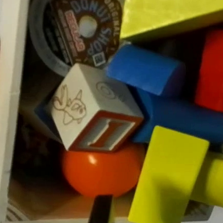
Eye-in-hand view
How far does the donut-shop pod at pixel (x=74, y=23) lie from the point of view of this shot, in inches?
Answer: About 7 inches
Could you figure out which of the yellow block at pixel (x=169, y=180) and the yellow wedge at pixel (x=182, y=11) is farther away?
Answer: The yellow block
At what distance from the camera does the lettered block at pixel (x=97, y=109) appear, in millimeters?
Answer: About 163 millimeters
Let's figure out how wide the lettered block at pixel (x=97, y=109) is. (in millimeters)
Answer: About 41 millimeters
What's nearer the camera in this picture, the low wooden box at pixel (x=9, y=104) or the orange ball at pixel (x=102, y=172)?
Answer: The low wooden box
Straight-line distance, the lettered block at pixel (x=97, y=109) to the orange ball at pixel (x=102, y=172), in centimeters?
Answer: About 5 centimeters
